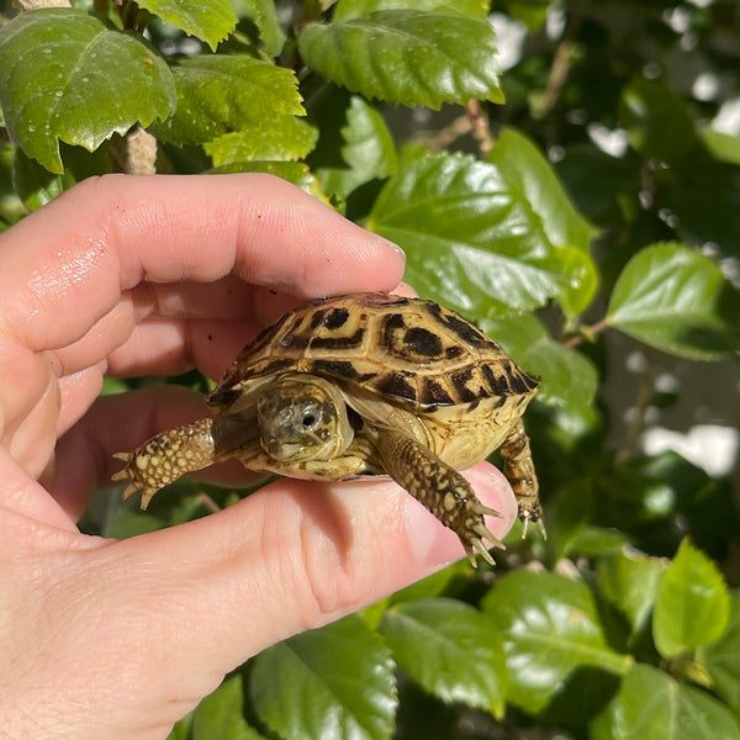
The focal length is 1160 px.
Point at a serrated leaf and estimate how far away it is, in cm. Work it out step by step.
Position in the image: (471, 236)
Edge pixels: (390, 181), (560, 295)
Size in pixels = sqrt((560 - 390)^2 + (295 - 181)^2) = 205 px
Actual size: about 4.2 cm
Depth = focal length * actual size / size in pixels = 1160 * 4.2 / 205 = 23.8 cm
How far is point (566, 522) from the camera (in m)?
0.281
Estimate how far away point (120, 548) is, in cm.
19.6
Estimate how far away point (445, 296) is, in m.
0.242
